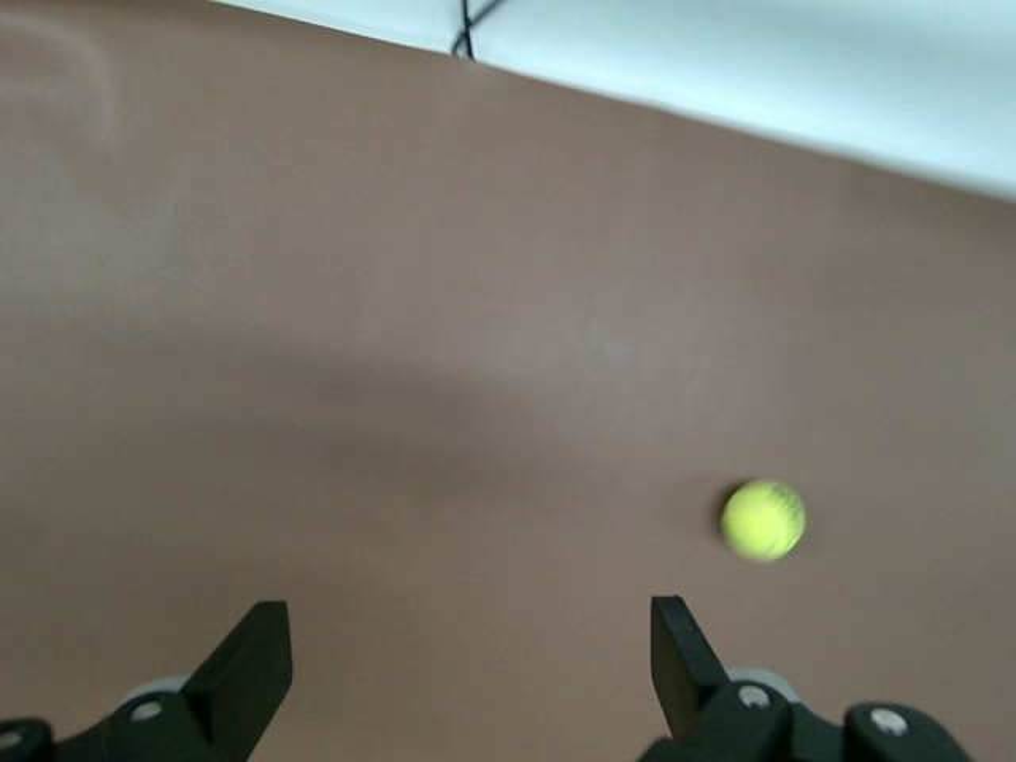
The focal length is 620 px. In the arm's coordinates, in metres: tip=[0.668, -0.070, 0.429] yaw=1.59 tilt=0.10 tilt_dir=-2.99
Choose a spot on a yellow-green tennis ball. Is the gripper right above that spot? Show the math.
Yellow-green tennis ball: at (764, 515)
Spot straight below the gripper: (502, 438)
Error right in the picture ~ 0.230 m
Error up in the picture ~ -0.064 m
Picture right, in the arm's axes = (cos(yaw), sin(yaw)) = (cos(1.59), sin(1.59)) = (-0.019, 1.000)
Picture up, in the arm's axes = (-sin(yaw), cos(yaw)) = (-1.000, -0.019)
Move = error right * picture right + error up * picture up = 0.230 * (-0.019, 1.000) + (-0.064) * (-1.000, -0.019) = (0.060, 0.231) m
Target = tip + move = (0.668, -0.070) + (0.060, 0.231) = (0.728, 0.161) m
Length of the move = sqrt(0.060**2 + 0.231**2) = 0.239 m
Lined up (within 0.02 m)? 0.239 >= 0.02, so no
